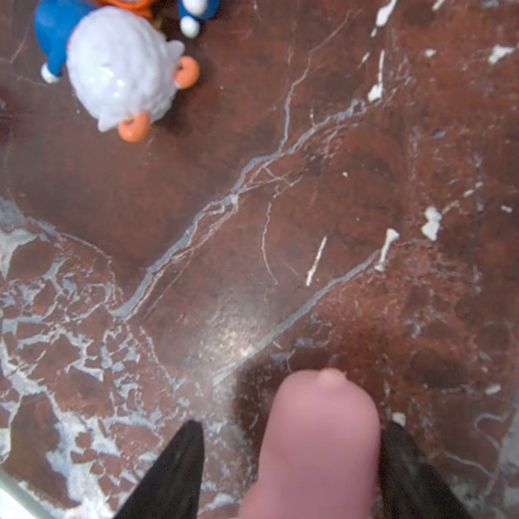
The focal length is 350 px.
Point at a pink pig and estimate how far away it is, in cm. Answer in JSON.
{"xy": [307, 504], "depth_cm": 8.8}
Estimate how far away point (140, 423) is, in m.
0.12
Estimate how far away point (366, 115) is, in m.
0.11
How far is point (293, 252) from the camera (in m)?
0.11
